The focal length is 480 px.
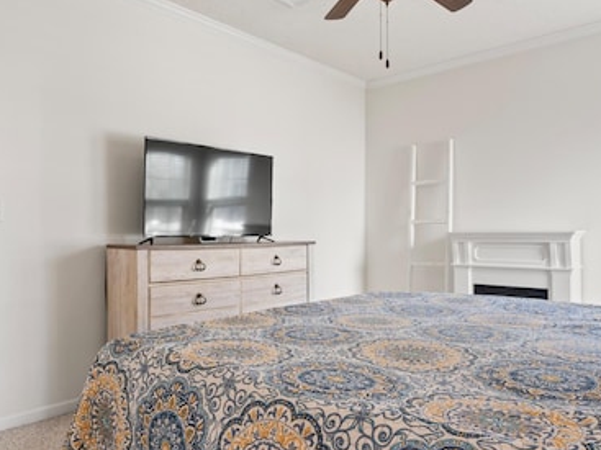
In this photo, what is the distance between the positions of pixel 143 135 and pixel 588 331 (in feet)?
9.37

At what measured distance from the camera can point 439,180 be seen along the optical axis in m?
4.64

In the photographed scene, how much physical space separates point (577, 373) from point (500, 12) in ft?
10.5

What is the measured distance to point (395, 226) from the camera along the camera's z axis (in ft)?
16.4

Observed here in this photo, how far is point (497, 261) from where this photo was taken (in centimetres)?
414

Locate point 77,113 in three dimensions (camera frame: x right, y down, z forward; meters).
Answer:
(-1.38, -0.69, 2.99)

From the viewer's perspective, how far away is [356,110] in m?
5.17

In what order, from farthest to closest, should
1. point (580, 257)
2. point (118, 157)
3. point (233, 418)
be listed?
point (580, 257)
point (118, 157)
point (233, 418)

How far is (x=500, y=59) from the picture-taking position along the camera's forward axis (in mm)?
4287

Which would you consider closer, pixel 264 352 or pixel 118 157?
pixel 264 352

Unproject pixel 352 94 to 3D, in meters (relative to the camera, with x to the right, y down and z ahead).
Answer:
(0.56, -1.39, 5.13)

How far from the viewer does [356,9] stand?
349 cm

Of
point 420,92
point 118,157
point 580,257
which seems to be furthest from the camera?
point 420,92

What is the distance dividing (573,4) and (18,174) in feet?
12.6

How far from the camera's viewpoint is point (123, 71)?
322 centimetres

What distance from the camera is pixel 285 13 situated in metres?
3.62

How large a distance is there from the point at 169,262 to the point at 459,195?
9.51ft

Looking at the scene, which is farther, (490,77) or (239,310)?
(490,77)

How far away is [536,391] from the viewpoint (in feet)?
3.33

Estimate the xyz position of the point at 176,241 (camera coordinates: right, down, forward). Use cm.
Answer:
(-90, 12, 345)

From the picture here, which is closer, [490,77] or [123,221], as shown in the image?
[123,221]

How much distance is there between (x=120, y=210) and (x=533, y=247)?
3256 mm

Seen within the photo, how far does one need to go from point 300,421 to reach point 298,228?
3.59m
